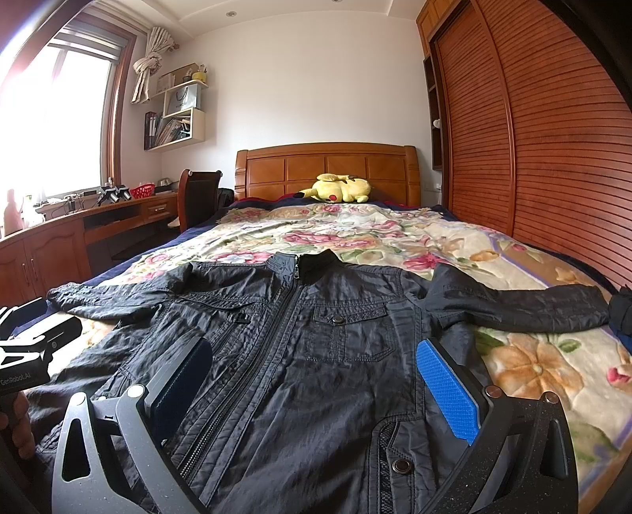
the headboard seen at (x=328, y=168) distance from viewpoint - 180 cm.
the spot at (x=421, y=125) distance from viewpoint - 163 cm.
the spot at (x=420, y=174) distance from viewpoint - 177 cm.
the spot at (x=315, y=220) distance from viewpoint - 120 cm.
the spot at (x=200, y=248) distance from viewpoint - 76 cm.
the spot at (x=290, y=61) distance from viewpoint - 155 cm.
